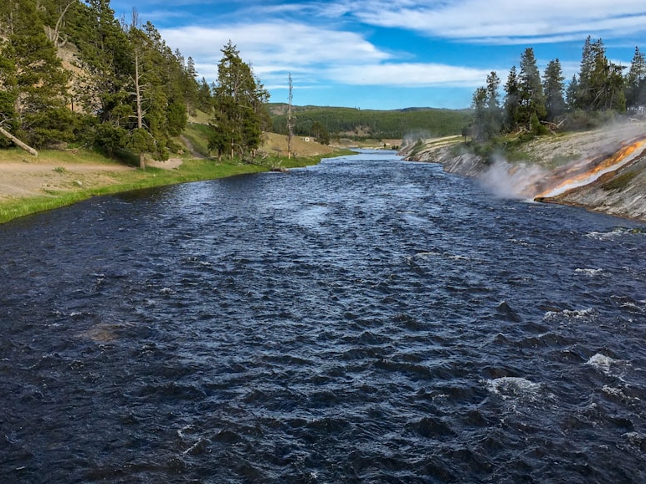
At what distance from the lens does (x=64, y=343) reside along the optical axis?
1630 cm

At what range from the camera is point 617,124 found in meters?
77.4

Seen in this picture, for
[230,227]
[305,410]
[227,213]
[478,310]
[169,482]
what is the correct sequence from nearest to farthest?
[169,482]
[305,410]
[478,310]
[230,227]
[227,213]

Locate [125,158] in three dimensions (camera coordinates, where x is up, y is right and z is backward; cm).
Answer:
(1291, -3029, -7214)

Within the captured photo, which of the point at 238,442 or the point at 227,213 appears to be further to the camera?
the point at 227,213

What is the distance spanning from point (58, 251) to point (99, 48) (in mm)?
53473

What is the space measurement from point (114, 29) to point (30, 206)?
39.3 metres

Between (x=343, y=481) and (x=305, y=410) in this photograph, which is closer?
(x=343, y=481)

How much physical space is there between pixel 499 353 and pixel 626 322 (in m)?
6.11

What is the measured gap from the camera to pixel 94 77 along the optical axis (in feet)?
223

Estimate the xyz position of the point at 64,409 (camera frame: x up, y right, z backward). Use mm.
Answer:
(-4403, -6786, -12545)

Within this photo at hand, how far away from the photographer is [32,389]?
1343 cm

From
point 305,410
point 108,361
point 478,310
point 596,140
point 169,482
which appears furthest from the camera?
point 596,140

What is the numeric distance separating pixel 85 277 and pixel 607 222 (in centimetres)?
3681

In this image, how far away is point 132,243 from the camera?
100 feet

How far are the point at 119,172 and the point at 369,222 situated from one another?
39.2 m

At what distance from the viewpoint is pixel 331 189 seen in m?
64.8

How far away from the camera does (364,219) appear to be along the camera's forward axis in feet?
135

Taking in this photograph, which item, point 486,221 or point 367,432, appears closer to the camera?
point 367,432

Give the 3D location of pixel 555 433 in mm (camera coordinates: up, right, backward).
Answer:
(-4731, 5744, -11415)

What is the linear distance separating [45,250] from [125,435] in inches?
806

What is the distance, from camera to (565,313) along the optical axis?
18606 mm

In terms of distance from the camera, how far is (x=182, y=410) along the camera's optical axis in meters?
12.6
